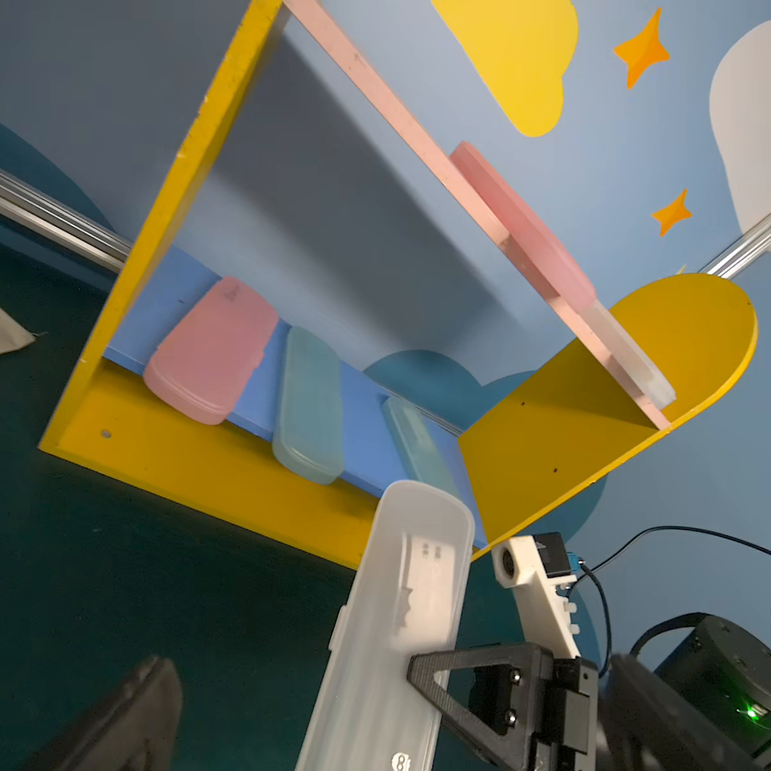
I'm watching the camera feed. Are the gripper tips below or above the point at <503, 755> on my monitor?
Above.
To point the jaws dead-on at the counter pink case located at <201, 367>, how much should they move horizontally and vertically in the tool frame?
Left 16.4 cm / down 4.3 cm.
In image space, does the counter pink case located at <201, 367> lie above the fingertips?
Yes.
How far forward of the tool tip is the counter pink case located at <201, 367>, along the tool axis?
28.7 cm.
